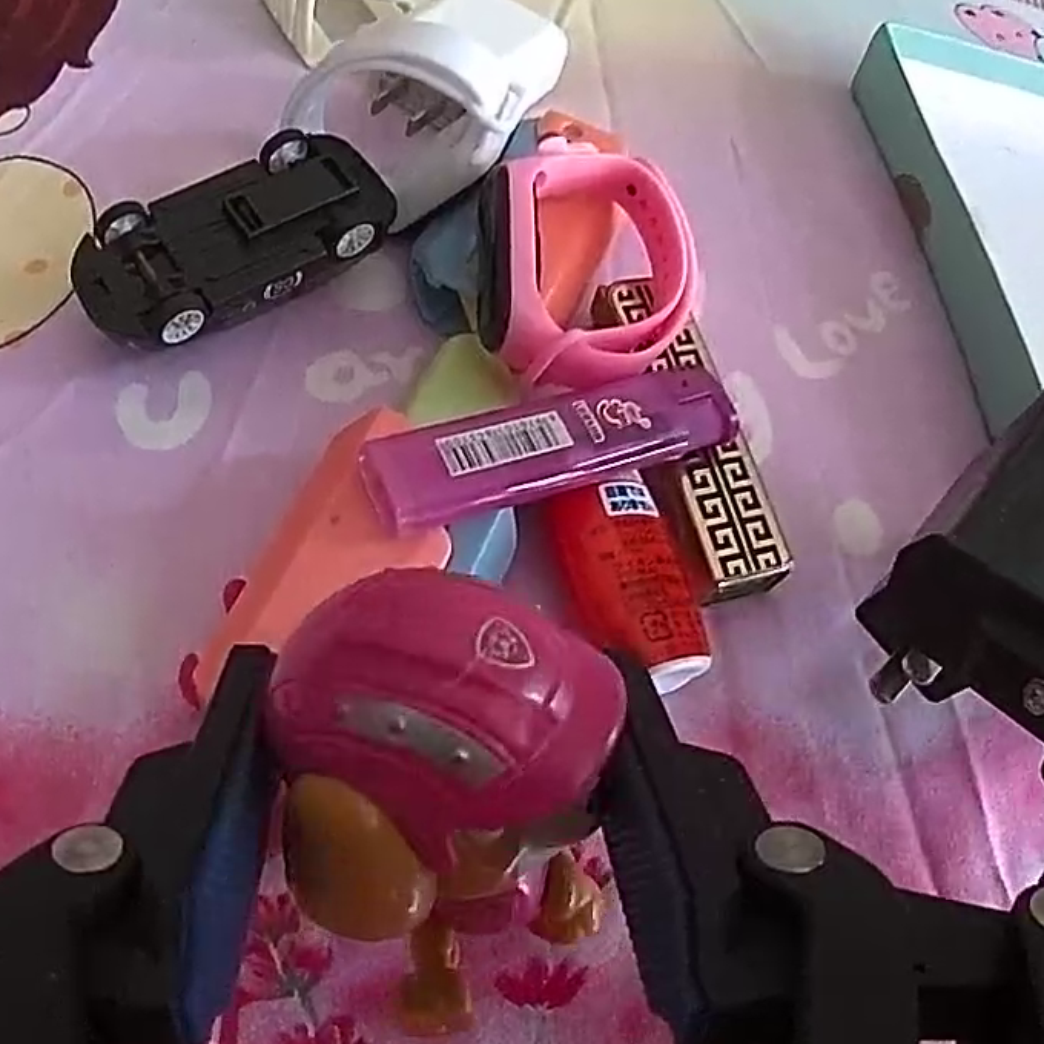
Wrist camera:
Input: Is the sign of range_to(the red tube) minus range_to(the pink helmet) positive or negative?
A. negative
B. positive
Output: B
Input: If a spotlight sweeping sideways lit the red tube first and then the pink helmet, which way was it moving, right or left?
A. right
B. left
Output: B
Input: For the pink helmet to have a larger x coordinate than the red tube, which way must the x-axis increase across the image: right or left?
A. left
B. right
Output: A
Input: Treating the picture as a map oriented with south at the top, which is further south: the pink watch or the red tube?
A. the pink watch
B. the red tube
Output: A
